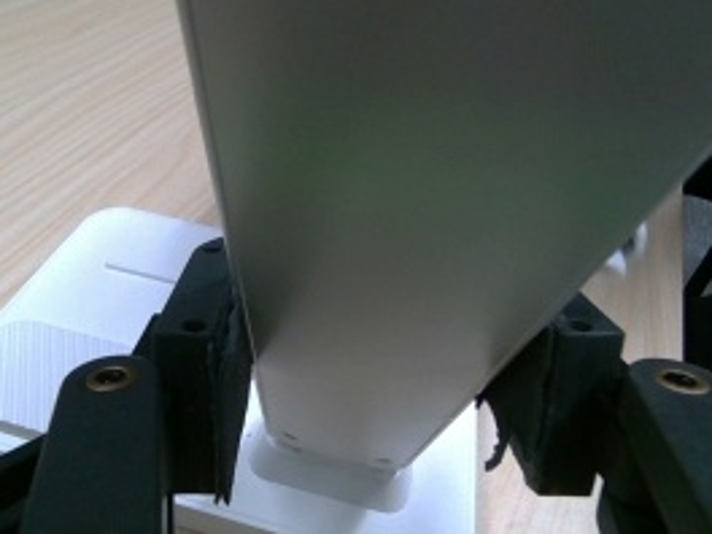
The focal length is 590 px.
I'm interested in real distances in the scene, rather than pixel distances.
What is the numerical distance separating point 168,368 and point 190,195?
0.224 m

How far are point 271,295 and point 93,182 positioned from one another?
240mm

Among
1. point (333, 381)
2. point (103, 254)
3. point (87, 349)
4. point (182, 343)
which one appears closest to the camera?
point (182, 343)

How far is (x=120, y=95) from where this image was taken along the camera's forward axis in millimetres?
348

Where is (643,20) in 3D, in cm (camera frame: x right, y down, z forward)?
(1.9, -1.7, 4.0)

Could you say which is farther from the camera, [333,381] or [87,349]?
[87,349]

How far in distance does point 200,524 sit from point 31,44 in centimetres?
36.0

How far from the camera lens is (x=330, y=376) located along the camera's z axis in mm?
100

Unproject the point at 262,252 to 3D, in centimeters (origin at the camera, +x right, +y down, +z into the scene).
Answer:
(-1.2, -0.2, 7.3)

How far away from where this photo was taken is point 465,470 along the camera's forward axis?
18.4 cm

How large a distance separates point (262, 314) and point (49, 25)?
0.424 m

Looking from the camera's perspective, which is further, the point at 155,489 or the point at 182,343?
the point at 182,343

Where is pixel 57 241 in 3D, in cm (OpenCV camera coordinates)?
(-13.2, -1.1, 24.9)

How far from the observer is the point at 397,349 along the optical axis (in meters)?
0.087

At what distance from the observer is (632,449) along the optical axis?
7.4 cm

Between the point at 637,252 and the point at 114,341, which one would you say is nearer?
the point at 114,341

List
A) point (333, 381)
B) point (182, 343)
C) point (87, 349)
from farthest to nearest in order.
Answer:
point (87, 349)
point (333, 381)
point (182, 343)

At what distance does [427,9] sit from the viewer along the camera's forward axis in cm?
4.2

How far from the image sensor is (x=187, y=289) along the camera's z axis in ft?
0.286

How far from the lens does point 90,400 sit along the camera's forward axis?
0.065 m

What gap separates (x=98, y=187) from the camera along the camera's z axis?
0.280 m

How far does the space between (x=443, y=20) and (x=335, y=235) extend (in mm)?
30

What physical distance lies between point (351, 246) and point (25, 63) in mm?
386
